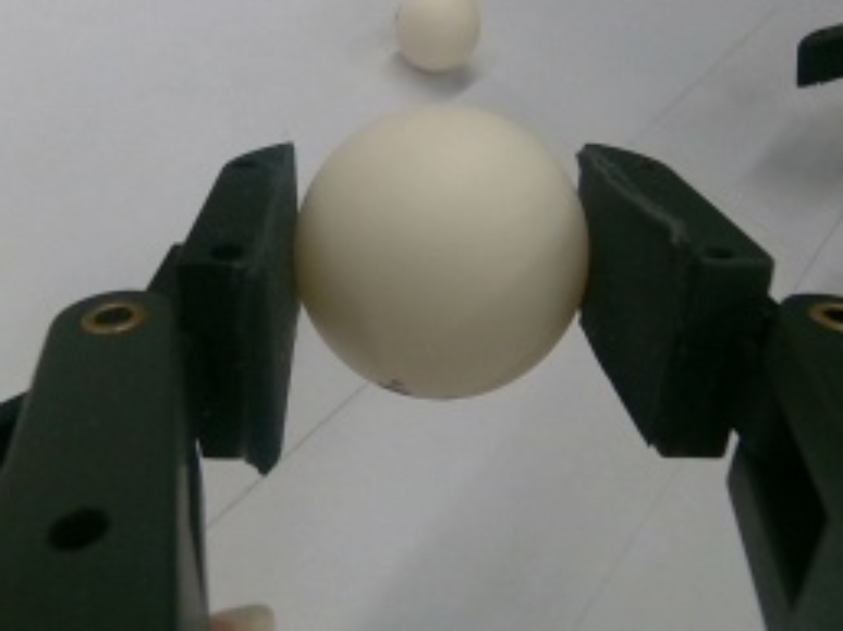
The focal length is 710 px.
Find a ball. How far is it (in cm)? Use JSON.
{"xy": [442, 253], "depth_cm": 9.4}
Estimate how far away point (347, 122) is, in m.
0.308
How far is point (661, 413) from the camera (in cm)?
8.6
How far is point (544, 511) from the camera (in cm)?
21.1
